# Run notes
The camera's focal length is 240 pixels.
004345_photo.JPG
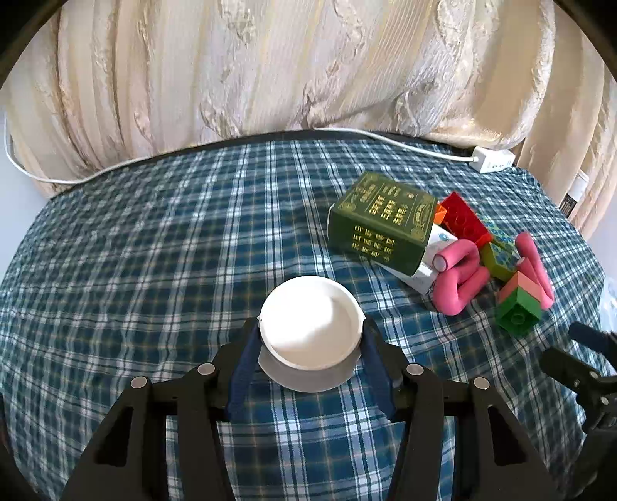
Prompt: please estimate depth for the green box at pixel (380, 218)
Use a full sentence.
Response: Along the camera's viewing axis, the green box at pixel (380, 218) is 14.4 cm out.

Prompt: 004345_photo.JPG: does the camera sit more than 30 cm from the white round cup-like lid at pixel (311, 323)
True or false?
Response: False

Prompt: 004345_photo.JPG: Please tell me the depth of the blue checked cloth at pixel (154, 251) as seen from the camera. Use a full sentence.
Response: From the lens, the blue checked cloth at pixel (154, 251) is about 18.8 cm away.

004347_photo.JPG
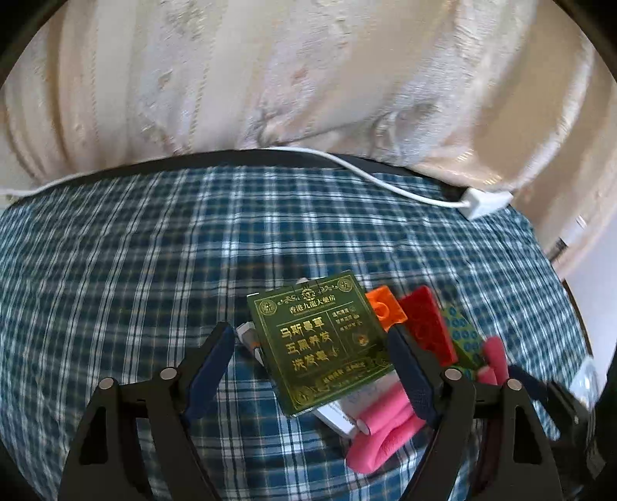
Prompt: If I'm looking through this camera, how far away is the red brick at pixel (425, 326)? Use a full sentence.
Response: The red brick at pixel (425, 326) lies at roughly 15.5 cm from the camera.

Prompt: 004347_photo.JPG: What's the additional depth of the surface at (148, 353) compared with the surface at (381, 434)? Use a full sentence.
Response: Relative to the camera, the surface at (148, 353) is deeper than the surface at (381, 434) by 2.8 cm.

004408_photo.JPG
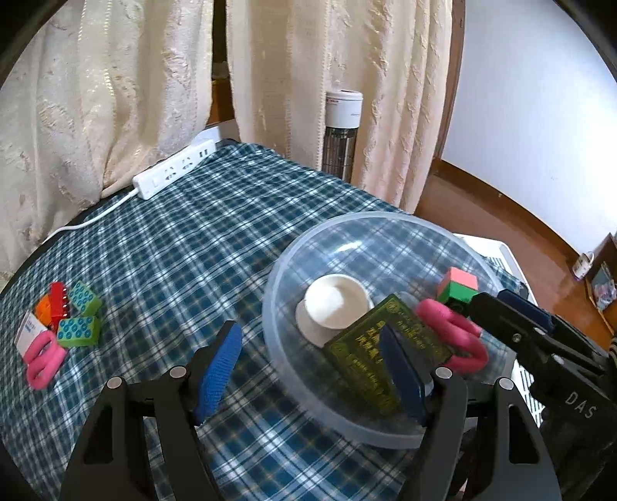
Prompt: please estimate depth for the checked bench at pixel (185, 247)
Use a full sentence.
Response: The camera sees the checked bench at pixel (185, 247) at a depth of 25.4 cm.

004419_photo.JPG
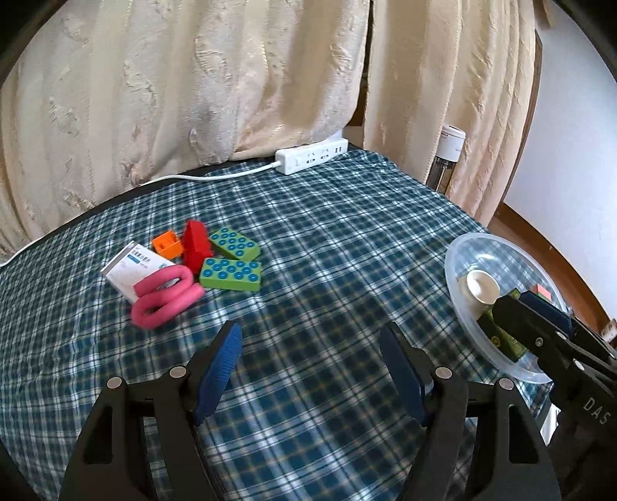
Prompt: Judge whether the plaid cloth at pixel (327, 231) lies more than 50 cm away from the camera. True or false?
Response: False

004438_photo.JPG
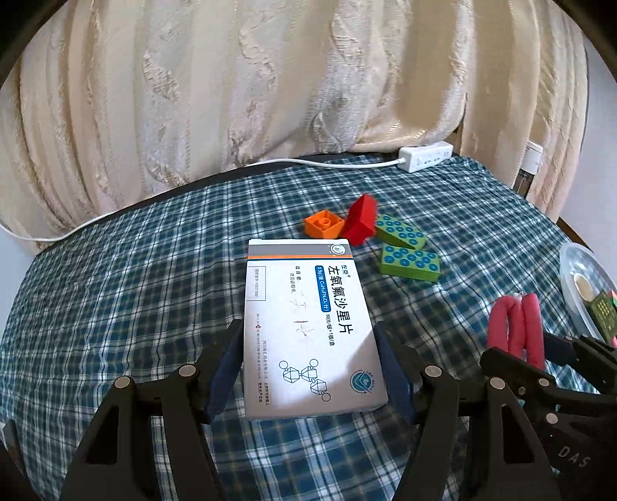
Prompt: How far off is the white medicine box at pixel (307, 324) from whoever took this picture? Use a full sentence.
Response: The white medicine box at pixel (307, 324) sits 10.9 cm from the camera.

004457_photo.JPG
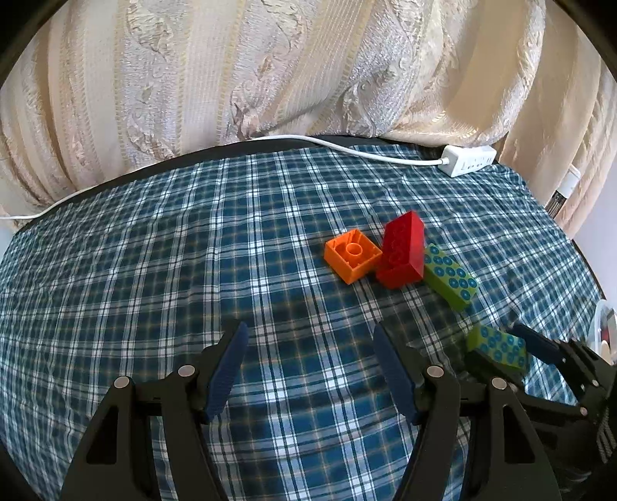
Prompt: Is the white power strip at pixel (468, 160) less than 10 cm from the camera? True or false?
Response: False

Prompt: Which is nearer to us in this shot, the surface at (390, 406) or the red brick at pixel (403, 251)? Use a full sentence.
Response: Measured from the camera, the closer of the surface at (390, 406) and the red brick at pixel (403, 251) is the surface at (390, 406).

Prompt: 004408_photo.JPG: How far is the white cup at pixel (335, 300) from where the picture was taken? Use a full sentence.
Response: In camera coordinates, the white cup at pixel (335, 300) has a depth of 19.3 cm.

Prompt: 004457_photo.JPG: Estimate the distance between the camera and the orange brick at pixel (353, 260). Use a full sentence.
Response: Relative to the camera, the orange brick at pixel (353, 260) sits at a depth of 17.4 cm.

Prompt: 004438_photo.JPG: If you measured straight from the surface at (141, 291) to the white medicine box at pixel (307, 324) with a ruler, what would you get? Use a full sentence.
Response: The surface at (141, 291) and the white medicine box at pixel (307, 324) are 22.2 cm apart.

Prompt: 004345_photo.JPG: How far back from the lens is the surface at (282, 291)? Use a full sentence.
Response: By my estimate, the surface at (282, 291) is 11.9 cm from the camera.

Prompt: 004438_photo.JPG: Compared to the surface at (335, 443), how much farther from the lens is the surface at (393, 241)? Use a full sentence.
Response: With the surface at (335, 443) set to zero depth, the surface at (393, 241) sits at 12.9 cm.

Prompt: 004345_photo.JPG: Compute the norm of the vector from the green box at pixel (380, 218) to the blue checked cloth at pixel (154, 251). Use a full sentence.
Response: Going straight from the green box at pixel (380, 218) to the blue checked cloth at pixel (154, 251) covers 19.5 cm.

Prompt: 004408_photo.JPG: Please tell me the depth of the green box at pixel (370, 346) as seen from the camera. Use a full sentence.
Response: The distance from the camera to the green box at pixel (370, 346) is 14.3 cm.

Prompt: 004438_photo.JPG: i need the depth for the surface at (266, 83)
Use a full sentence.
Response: The distance between the lens and the surface at (266, 83) is 32.0 cm.

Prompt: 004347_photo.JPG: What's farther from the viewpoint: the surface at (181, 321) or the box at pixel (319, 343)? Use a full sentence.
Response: Between the surface at (181, 321) and the box at pixel (319, 343), the more distant from the lens is the surface at (181, 321).

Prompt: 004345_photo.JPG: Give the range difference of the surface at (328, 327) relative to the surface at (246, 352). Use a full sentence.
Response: Along the optical axis, the surface at (328, 327) lies beyond the surface at (246, 352) by 2.4 cm.

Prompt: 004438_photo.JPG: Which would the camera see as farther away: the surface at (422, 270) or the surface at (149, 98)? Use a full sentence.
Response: Of the pair the surface at (422, 270) and the surface at (149, 98), the one farther out is the surface at (149, 98).

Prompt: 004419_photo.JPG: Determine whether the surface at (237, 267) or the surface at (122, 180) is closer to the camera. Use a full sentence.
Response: Weighing the surface at (237, 267) against the surface at (122, 180) for camera distance, the nearer is the surface at (237, 267).

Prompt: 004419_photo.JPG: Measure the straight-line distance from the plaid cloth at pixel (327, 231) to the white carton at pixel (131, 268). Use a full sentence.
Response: The distance separating the plaid cloth at pixel (327, 231) and the white carton at pixel (131, 268) is roughly 24.9 cm.

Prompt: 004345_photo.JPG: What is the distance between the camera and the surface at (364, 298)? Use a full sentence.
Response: The image puts the surface at (364, 298) at a depth of 16.2 cm.

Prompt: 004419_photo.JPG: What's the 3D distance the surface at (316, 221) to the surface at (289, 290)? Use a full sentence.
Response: The 3D distance between the surface at (316, 221) and the surface at (289, 290) comes to 12.3 cm.

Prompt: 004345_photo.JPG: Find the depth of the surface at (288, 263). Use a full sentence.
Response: The surface at (288, 263) lies at roughly 18.1 cm from the camera.

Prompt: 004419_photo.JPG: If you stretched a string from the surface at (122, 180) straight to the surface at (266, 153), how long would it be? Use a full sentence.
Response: The surface at (122, 180) and the surface at (266, 153) are 31.0 cm apart.

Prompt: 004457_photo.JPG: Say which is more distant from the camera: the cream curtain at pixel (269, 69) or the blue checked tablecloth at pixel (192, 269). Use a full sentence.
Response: Measured from the camera, the farther of the cream curtain at pixel (269, 69) and the blue checked tablecloth at pixel (192, 269) is the cream curtain.

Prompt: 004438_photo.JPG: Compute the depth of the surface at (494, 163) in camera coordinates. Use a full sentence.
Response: The distance from the camera to the surface at (494, 163) is 47.6 cm.

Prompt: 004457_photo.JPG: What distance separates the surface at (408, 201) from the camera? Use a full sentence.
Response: Relative to the camera, the surface at (408, 201) sits at a depth of 25.3 cm.

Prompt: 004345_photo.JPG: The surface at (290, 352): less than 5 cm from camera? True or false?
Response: False

